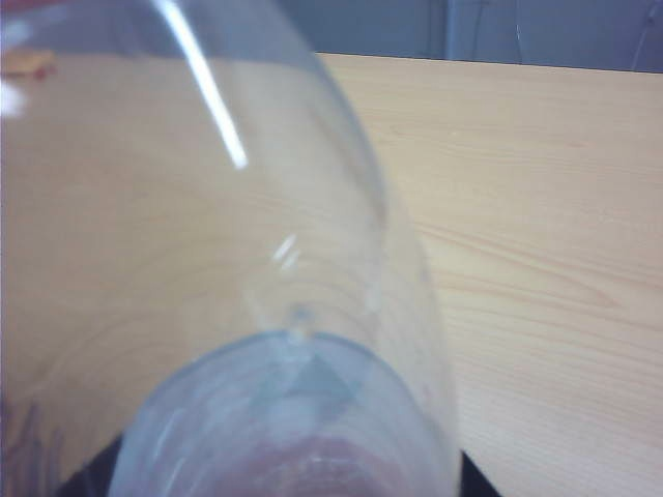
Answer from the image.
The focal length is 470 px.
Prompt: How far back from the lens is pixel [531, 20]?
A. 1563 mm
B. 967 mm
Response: A

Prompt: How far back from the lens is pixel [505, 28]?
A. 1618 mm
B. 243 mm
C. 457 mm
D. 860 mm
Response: A

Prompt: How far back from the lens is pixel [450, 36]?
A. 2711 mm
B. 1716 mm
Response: B

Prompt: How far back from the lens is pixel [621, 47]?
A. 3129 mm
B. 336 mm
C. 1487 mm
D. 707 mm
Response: C

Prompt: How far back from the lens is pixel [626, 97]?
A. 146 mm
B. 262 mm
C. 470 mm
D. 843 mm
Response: C

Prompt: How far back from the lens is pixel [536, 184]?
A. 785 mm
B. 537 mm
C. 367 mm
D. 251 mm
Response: C

